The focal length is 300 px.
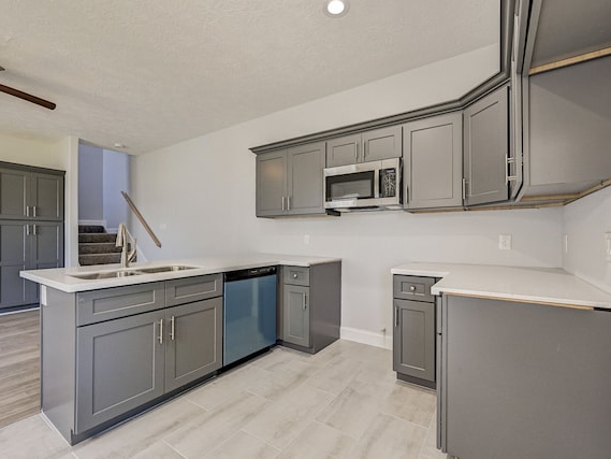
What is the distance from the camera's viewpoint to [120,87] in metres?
3.21

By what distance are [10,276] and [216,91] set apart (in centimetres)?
412

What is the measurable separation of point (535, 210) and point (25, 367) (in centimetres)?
444

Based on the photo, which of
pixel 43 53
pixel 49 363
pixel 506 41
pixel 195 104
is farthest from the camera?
pixel 195 104

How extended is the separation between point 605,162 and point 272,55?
2414mm

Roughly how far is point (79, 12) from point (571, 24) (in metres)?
2.84

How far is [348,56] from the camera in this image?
8.45ft

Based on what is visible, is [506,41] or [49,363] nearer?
[506,41]

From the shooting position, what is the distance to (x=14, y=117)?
4044 millimetres

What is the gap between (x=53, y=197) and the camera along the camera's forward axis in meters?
4.81

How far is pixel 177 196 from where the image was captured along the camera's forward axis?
5098 millimetres

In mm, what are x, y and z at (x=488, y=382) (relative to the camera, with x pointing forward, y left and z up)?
(1310, -830, -692)

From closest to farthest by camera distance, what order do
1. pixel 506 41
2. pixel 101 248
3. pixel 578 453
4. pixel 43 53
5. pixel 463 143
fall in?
pixel 578 453
pixel 506 41
pixel 463 143
pixel 43 53
pixel 101 248

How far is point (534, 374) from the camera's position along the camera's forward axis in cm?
122

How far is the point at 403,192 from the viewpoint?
2.48m

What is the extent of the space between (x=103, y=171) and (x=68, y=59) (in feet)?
16.0

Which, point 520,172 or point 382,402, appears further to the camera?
point 382,402

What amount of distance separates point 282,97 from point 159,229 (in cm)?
348

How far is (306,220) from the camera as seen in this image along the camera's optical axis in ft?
11.5

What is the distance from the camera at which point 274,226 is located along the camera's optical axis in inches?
150

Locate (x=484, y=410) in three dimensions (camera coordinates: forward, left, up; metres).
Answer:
(1.31, -0.82, -0.82)

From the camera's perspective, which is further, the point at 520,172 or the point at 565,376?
the point at 520,172

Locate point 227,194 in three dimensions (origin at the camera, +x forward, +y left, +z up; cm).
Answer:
(435, 113, 51)
